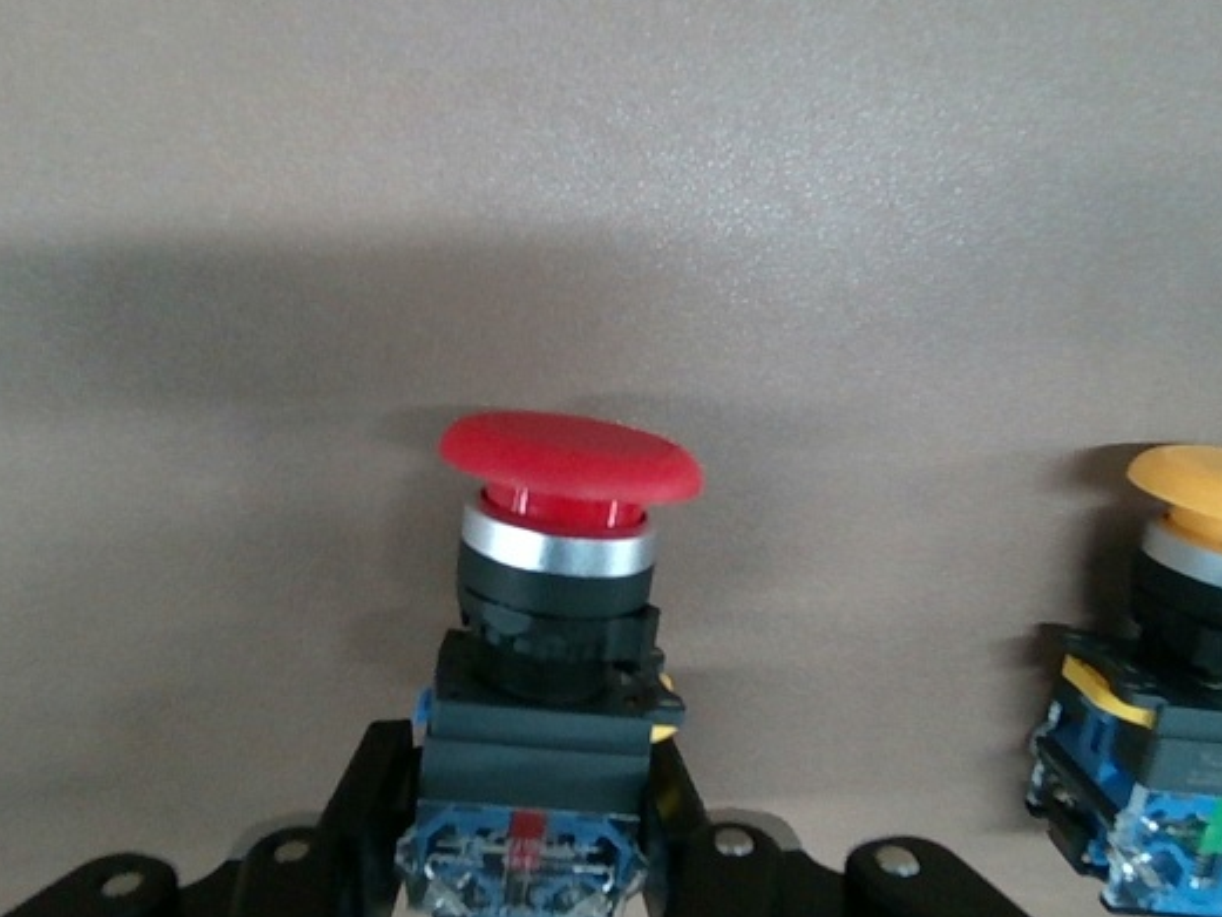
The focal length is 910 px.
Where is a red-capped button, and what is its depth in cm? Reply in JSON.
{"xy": [566, 474], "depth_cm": 12.5}
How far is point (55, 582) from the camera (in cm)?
16.0
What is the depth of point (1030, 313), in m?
0.16
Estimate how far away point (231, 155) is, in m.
0.15
